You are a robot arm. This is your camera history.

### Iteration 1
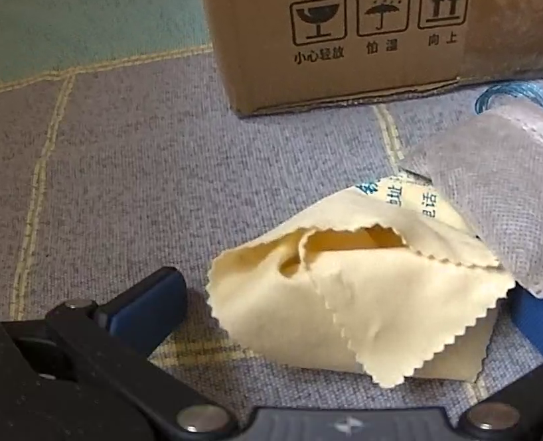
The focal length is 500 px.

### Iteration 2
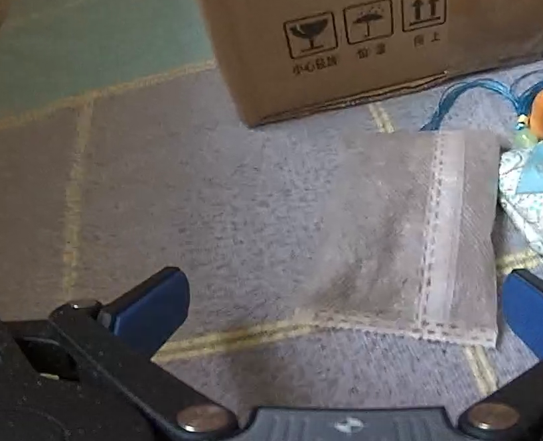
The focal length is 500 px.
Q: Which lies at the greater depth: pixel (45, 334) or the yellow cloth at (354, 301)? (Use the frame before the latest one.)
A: The yellow cloth at (354, 301), I'd say.
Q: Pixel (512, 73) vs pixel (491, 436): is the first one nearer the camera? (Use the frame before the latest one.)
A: no
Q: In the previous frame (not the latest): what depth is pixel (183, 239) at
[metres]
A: About 0.173 metres from the camera.
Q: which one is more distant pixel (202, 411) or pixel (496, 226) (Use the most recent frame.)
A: Farther: pixel (496, 226)
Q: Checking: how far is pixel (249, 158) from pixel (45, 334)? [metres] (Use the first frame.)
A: It comes to 0.115 metres.
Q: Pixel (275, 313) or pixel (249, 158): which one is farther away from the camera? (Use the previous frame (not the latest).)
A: Looks like pixel (249, 158).
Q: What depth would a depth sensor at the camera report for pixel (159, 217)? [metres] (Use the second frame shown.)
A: About 0.208 metres.
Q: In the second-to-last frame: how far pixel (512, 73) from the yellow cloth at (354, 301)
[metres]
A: Around 0.141 metres.
